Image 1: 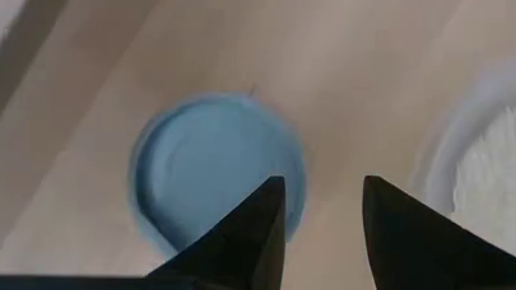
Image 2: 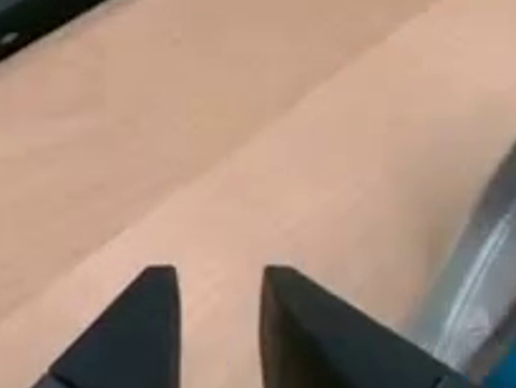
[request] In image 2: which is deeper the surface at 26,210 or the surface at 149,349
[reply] surface at 26,210
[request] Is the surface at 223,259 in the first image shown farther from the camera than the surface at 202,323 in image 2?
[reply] No.
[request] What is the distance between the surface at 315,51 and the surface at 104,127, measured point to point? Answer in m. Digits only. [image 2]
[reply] 0.054
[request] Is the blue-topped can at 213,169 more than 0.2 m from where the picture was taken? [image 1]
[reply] No.
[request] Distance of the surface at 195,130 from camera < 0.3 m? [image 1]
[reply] Yes.
